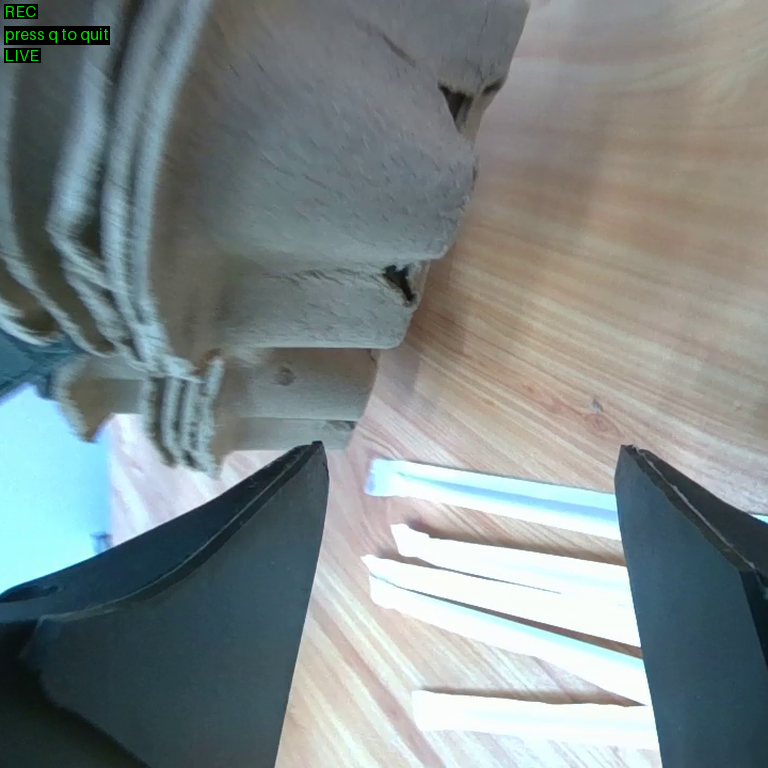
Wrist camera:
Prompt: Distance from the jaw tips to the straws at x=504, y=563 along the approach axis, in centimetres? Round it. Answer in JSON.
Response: {"value_cm": 2}

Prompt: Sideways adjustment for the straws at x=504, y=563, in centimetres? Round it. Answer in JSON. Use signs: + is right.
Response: {"right_cm": 1}

